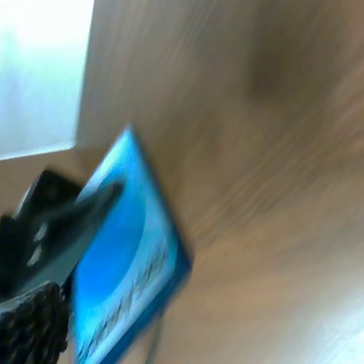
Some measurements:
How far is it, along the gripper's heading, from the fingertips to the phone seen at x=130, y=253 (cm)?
Roughly 5.4 centimeters ahead of the tips.
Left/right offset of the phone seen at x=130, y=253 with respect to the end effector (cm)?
It comes to 4.4 centimeters left.
